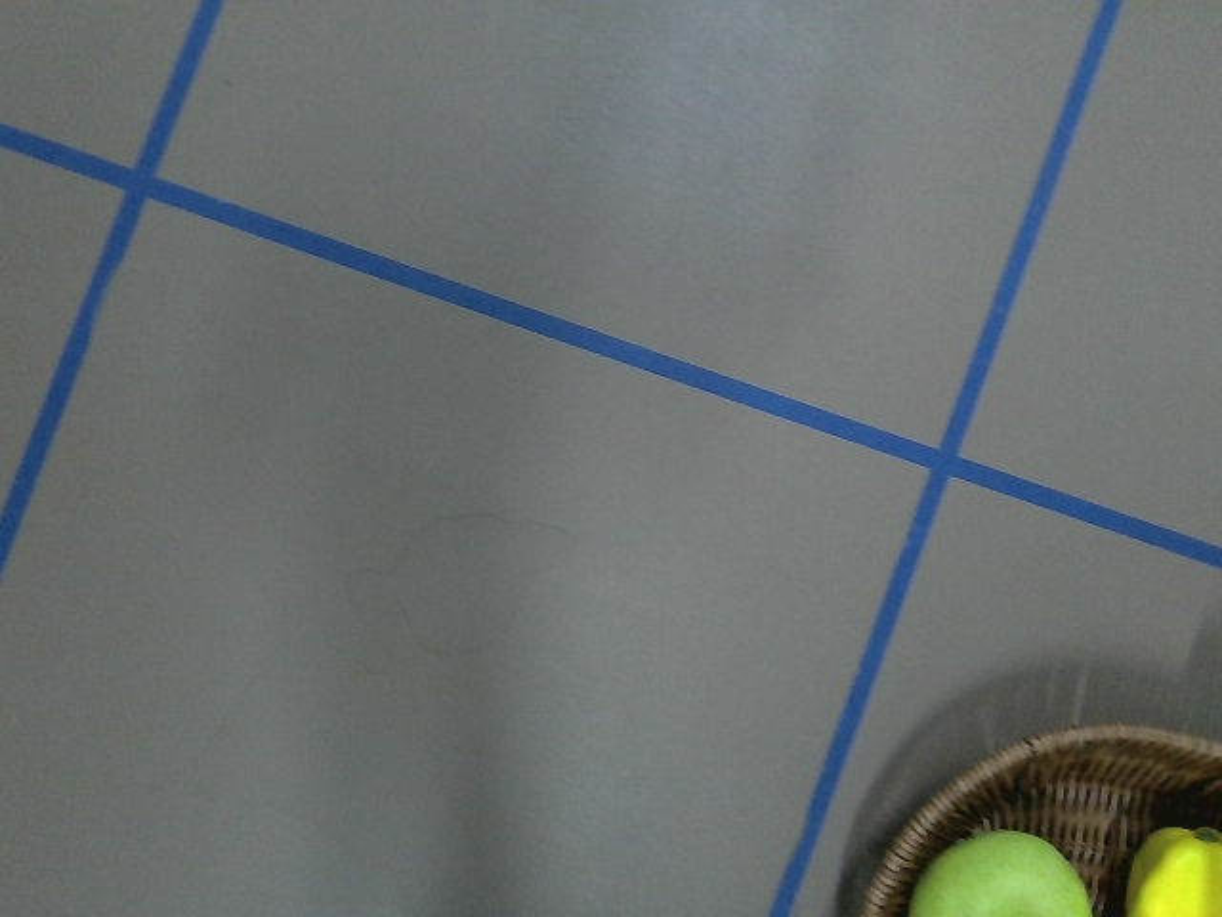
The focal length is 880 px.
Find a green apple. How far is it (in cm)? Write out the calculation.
Pixel: (999, 874)
Edges: (923, 874), (1075, 874)
Apparent span = 1075 - 923 = 152 px
Real span ≈ 6.3 cm
Depth = focal length * real span / apparent span = 880 * 6.3 / 152 = 36.5 cm
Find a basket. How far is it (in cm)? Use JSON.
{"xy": [1093, 788], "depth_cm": 42.0}
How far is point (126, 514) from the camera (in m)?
0.404
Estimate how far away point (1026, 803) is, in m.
0.419
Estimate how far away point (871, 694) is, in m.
0.426
